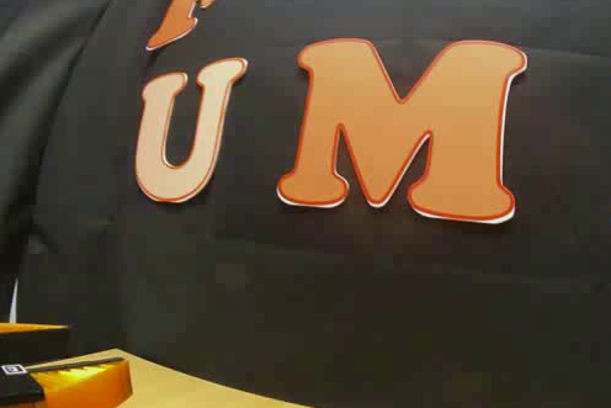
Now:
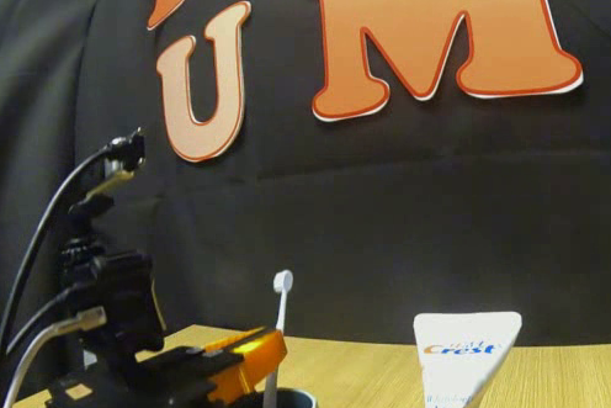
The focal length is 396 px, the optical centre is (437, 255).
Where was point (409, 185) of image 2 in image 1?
[345, 274]
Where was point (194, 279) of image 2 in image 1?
[125, 307]
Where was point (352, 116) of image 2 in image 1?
[311, 205]
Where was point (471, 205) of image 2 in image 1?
[395, 301]
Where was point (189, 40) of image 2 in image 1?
[181, 77]
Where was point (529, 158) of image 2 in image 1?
[452, 270]
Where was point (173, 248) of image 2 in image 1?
[116, 275]
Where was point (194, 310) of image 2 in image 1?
[121, 336]
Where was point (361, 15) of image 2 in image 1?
[341, 110]
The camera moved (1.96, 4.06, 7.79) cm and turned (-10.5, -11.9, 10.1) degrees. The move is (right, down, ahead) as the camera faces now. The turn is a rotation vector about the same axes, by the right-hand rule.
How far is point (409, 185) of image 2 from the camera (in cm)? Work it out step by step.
Match in image 1: (345, 274)
Lens distortion: too large to triangulate
Estimated depth ≈ 48.9 cm
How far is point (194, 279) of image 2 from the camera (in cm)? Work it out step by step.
Match in image 1: (125, 307)
Lens distortion: too large to triangulate
Estimated depth ≈ 67.4 cm
